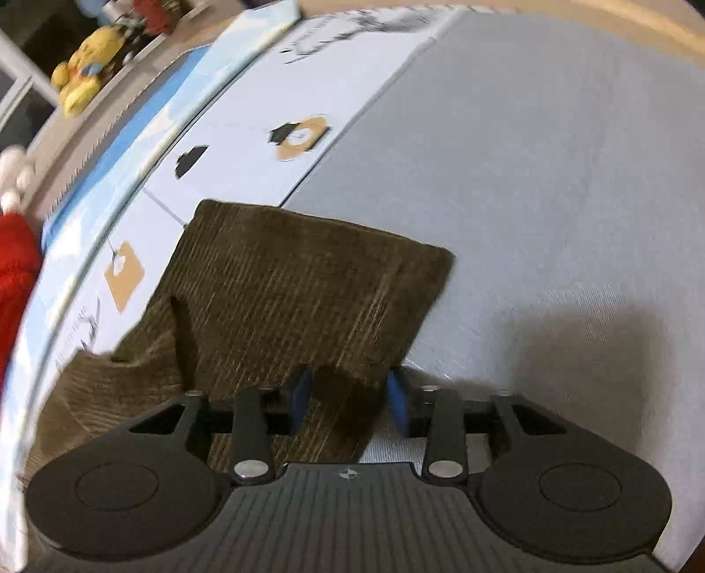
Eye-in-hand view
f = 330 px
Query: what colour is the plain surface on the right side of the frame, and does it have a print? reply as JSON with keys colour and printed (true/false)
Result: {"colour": "grey", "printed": false}
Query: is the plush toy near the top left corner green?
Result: no, it's yellow
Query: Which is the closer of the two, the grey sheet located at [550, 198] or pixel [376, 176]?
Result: grey sheet located at [550, 198]
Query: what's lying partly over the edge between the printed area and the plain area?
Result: the dark brown fabric item
